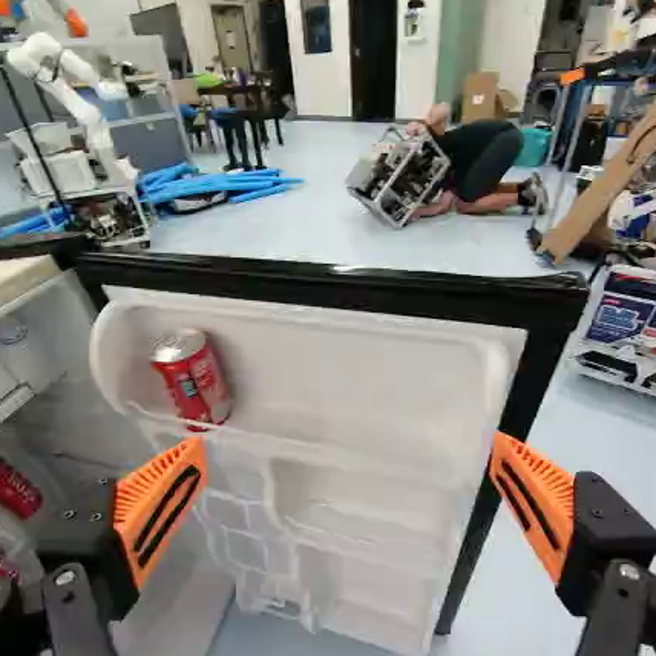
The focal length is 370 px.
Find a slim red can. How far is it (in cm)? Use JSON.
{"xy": [189, 365], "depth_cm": 35.0}
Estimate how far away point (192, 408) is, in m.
0.376
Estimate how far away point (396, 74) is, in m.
5.471
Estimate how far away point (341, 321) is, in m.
0.306
